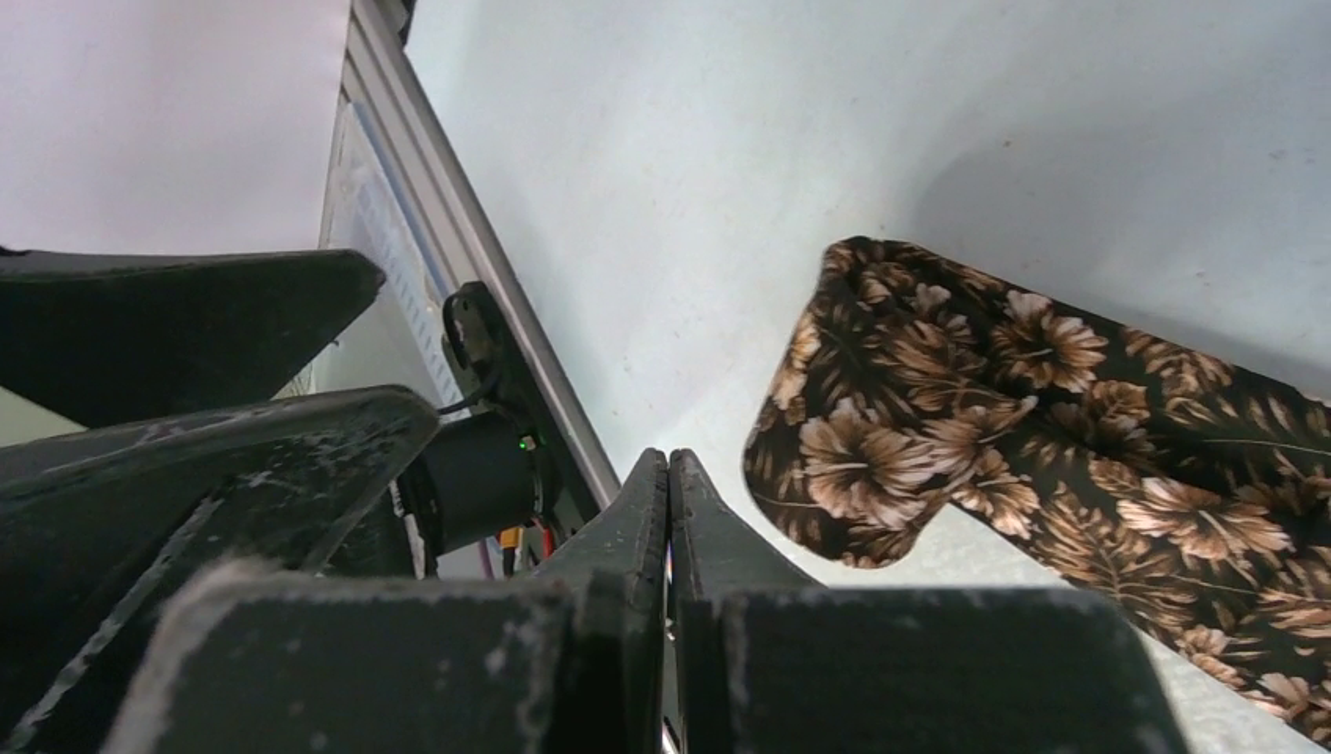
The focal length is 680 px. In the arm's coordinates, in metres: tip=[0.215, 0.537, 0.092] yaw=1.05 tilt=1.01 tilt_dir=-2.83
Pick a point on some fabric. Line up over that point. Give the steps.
Fabric: at (967, 396)
Where the gripper would land: (756, 429)
Gap right in the image ≈ 0.048 m
Gap up in the image ≈ 0.017 m
Image right, in the arm's axes = (cos(yaw), sin(yaw)) = (cos(1.05), sin(1.05)) = (0.498, 0.867)
Image up, in the arm's axes = (-sin(yaw), cos(yaw)) = (-0.867, 0.498)
Move = gap right * image right + gap up * image up = 0.048 * (0.498, 0.867) + 0.017 * (-0.867, 0.498) = (0.009, 0.050) m
Target = tip + move = (0.215, 0.537) + (0.009, 0.050) = (0.224, 0.587) m
Length of the move = sqrt(0.009^2 + 0.050^2) = 0.051 m
Lined up already (within 0.02 m)? 0.051 >= 0.02, so no
